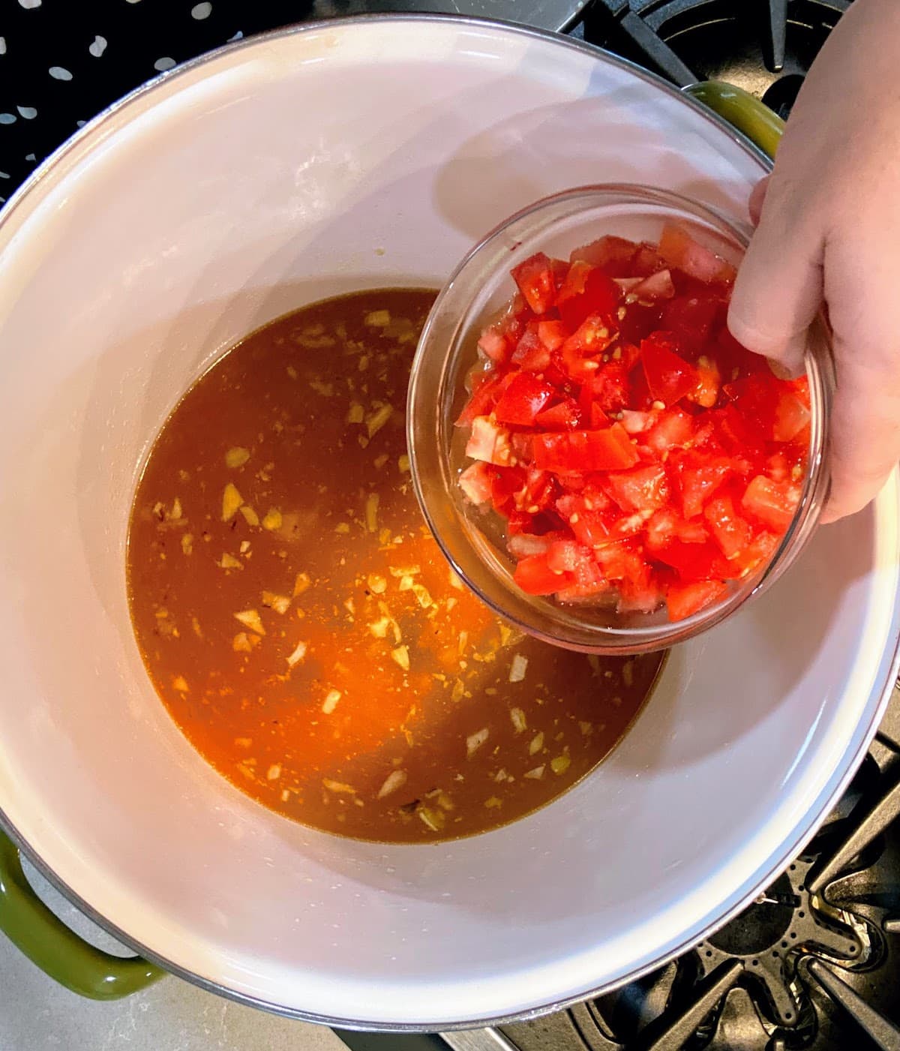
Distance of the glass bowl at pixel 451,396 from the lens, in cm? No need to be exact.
34

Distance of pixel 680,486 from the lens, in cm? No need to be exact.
28

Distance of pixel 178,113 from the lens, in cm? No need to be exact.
29

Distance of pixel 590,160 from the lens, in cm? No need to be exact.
31

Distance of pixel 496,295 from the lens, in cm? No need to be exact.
34

